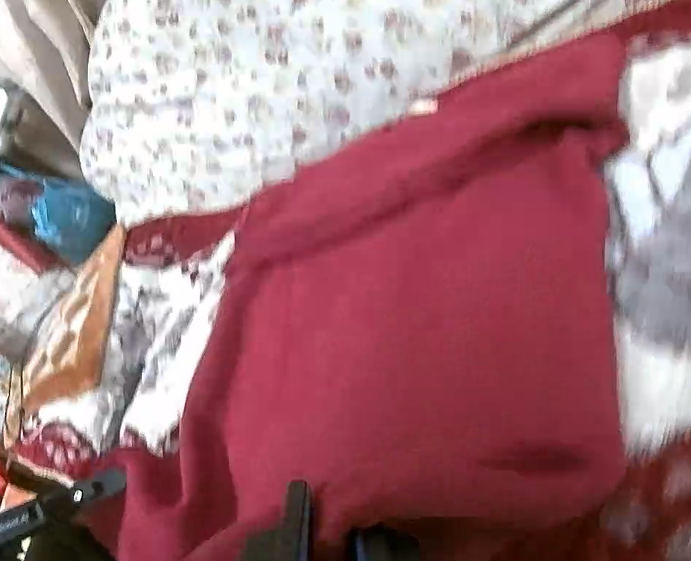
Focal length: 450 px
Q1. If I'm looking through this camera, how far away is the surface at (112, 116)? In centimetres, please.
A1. 84.4 centimetres

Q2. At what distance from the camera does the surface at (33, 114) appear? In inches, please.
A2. 44.8 inches

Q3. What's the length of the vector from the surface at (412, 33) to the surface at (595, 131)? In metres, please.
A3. 0.345 metres

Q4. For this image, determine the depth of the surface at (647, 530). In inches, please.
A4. 4.4 inches

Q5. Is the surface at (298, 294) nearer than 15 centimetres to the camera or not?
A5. nope

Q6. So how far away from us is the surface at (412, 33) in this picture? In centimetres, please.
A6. 47.8 centimetres

